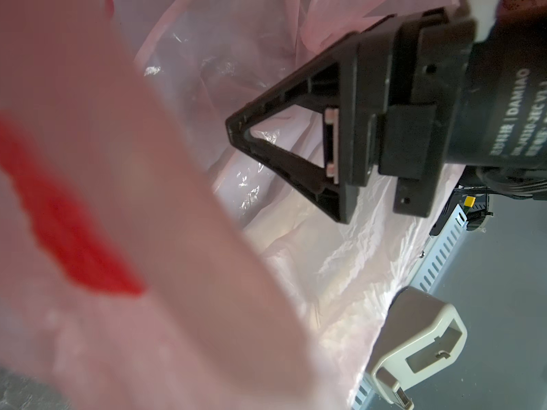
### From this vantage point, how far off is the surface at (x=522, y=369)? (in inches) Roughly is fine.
16 in

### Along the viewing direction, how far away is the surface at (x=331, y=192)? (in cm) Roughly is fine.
11 cm

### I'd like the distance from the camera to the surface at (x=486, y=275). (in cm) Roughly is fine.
37 cm

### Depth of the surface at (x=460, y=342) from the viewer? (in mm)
263 mm

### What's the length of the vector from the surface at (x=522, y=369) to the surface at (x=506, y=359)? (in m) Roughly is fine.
0.05 m

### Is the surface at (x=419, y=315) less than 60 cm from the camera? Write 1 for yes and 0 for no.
1

